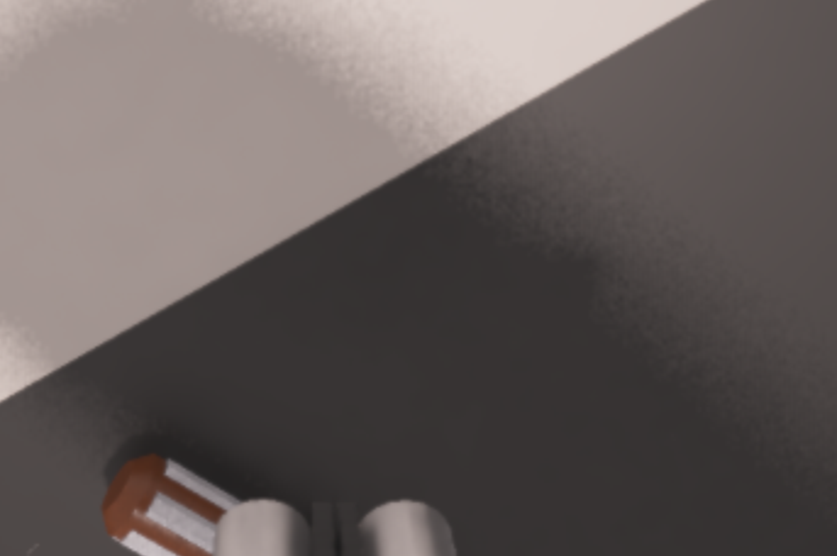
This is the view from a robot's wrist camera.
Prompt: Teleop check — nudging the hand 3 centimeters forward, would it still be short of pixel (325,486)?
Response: yes

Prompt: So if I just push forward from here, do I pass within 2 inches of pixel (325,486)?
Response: yes

